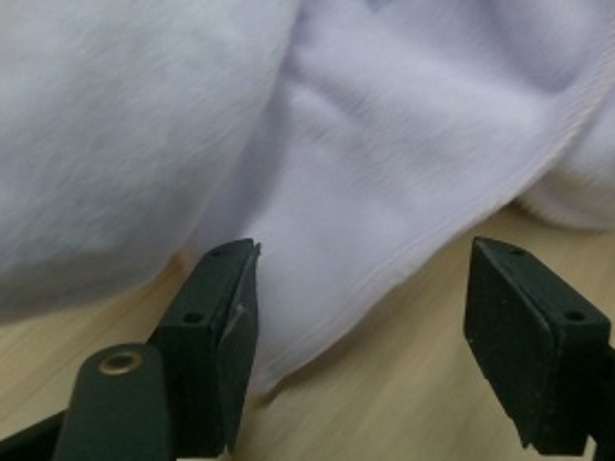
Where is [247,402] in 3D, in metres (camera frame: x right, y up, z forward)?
(-0.015, -0.042, 0.117)

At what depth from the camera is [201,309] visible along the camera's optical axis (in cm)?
7.4

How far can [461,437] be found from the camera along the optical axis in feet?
0.388

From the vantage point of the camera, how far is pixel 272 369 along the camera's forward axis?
4.65 inches

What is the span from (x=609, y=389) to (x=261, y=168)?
0.347ft

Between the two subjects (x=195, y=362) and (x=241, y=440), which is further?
(x=241, y=440)

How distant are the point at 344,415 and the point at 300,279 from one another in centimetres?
3.8

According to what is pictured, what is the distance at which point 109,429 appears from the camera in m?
0.053

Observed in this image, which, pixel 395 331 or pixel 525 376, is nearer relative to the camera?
pixel 525 376

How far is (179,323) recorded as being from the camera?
70mm

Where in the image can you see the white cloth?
[466,122]

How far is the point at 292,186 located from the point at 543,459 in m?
0.097

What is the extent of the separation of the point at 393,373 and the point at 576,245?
8.0cm

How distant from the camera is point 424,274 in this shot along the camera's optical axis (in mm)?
142

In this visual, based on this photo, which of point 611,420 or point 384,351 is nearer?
point 611,420

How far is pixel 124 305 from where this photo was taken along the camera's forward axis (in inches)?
4.95

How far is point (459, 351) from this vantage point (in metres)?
0.131

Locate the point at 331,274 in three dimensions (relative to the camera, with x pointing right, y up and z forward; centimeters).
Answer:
(0.6, -1.0, 10.8)
